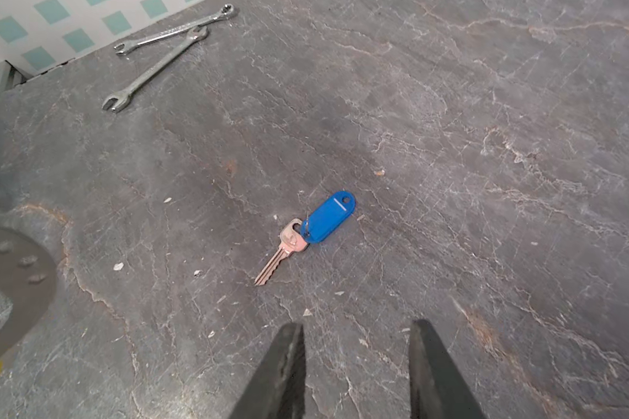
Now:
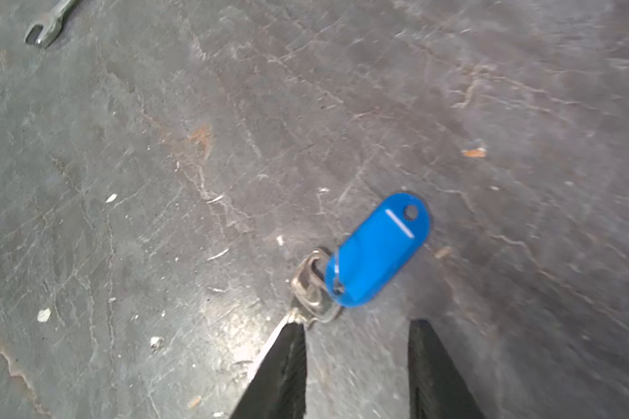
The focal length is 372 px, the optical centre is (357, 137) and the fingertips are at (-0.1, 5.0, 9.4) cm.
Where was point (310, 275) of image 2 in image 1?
[292, 230]
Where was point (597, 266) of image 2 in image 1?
[428, 219]
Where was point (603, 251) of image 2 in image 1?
[432, 212]
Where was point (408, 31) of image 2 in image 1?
[351, 115]
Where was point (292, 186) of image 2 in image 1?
[284, 190]
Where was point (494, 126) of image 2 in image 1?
[390, 160]
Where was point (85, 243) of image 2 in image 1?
[148, 225]
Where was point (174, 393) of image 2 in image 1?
[209, 296]
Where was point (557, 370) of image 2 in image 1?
[407, 262]
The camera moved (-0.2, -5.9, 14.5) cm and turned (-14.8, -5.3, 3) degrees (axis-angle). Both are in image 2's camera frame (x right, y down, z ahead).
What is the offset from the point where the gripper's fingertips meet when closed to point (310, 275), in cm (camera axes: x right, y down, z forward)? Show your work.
Same point in image 1: (292, 230)
Lens distortion: small
Corrected for the turn = (292, 230) rotated by (14.8, 5.3, -3) degrees = (331, 134)
Parallax in y = 134 − 275 = -141 px
Pixels from centre = 134 − 137 = -3 px
Depth = (focal length × move down − pixels from centre × move ahead) ÷ parallax = (372 × (-5.9) − (-3) × 14.5) ÷ (-141) = (-2194.8 − (-43.5)) ÷ (-141) = -2151.3 ÷ (-141) = 15.3 cm
Right of the camera ≈ -1.9 cm
Down from the camera ≈ 5.3 cm
From the fingertips = (right, down, depth) − fingertips = (-1.9, 5.3, 15.3) − (-0.1, 5.0, 9.4) = (-1.8, 0.3, 5.9) cm
Between the fingers? no
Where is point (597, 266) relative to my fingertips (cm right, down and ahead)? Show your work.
Same point in image 1: (428, 219)
Lens distortion: small
Corrected for the turn = (428, 219) rotated by (14.8, 5.3, -3) degrees = (464, 118)
Parallax in y = 118 − 266 = -148 px
Pixels from centre = 118 − 137 = -19 px
Depth = (focal length × move down − pixels from centre × move ahead) ÷ parallax = (372 × (-5.9) − (-19) × 14.5) ÷ (-148) = (-2194.8 − (-275.5)) ÷ (-148) = -1919.3 ÷ (-148) = 13.0 cm
Right of the camera ≈ 8.5 cm
Down from the camera ≈ 4.2 cm
From the fingertips = (right, down, depth) − fingertips = (8.5, 4.2, 13.0) − (-0.1, 5.0, 9.4) = (8.6, -0.8, 3.6) cm
Between the fingers? no
